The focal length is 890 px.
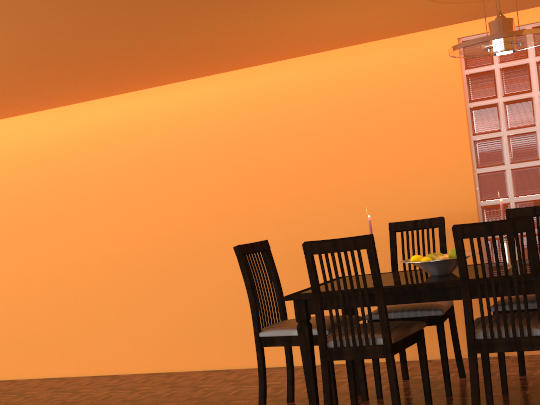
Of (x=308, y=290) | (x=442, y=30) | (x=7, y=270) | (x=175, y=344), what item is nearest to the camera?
(x=308, y=290)

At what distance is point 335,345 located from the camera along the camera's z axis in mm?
3421

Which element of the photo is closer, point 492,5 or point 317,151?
point 492,5

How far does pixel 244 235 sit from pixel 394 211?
940 millimetres

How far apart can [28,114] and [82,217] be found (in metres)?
0.79

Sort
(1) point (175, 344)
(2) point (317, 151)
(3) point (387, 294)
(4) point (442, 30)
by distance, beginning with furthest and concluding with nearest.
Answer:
1. (1) point (175, 344)
2. (2) point (317, 151)
3. (4) point (442, 30)
4. (3) point (387, 294)

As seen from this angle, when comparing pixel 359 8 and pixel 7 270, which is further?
pixel 7 270

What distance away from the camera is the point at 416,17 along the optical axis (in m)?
4.08

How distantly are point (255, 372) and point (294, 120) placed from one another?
4.91 ft

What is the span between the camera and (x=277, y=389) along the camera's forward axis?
4.62 m

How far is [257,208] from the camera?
17.4 feet

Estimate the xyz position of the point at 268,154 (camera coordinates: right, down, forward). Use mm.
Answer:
(-9, -280, 5259)

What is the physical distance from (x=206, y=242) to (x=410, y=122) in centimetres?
145

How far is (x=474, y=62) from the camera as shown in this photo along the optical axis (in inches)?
188

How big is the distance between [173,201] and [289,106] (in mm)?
961

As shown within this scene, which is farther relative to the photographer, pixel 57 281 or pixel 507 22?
pixel 57 281

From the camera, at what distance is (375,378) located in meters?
4.10

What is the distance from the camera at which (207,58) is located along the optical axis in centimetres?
439

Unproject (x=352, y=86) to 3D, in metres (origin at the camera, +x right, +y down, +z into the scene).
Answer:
(0.46, -0.65, 5.04)

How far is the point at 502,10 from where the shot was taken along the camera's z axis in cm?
419

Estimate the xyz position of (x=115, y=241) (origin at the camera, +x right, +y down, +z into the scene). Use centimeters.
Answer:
(-100, 25, 572)

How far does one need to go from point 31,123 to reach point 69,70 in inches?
72.5

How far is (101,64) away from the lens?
4.18 metres
